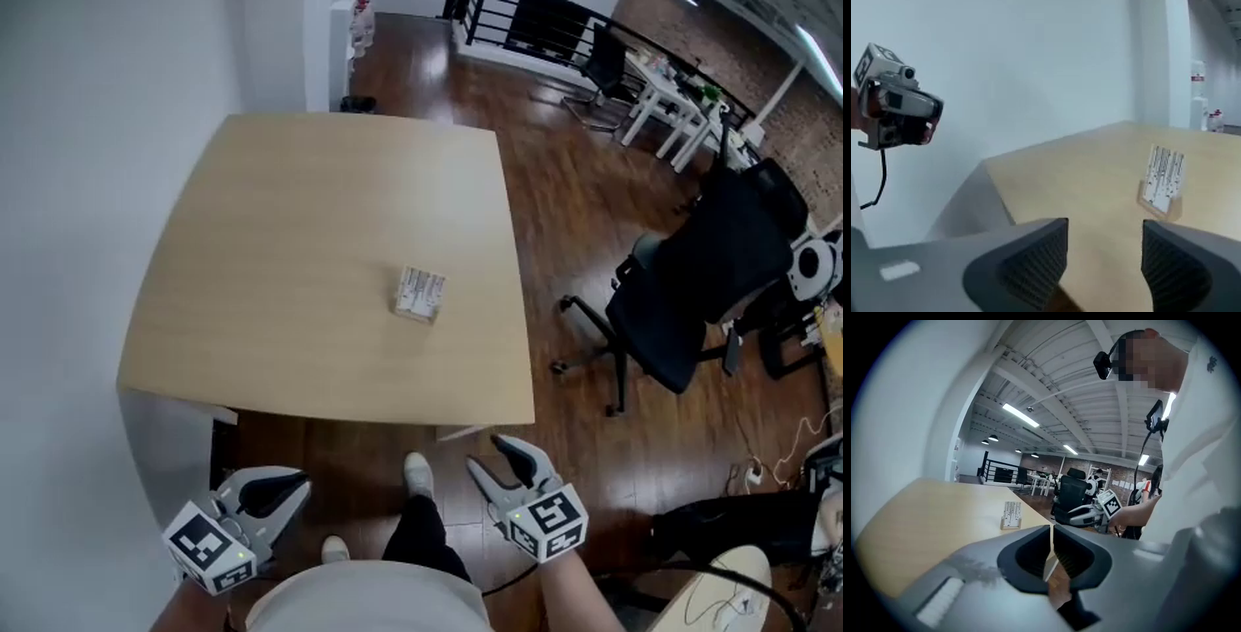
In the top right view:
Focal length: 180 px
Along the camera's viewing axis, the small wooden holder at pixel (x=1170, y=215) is twenty-nine centimetres out.
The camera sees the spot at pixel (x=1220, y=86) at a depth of two hundred forty-three centimetres.
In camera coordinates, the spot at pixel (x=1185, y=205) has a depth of thirty-two centimetres.
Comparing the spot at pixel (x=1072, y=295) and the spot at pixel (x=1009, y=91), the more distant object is the spot at pixel (x=1009, y=91).
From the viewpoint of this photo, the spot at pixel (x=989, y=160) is eighty-nine centimetres away.
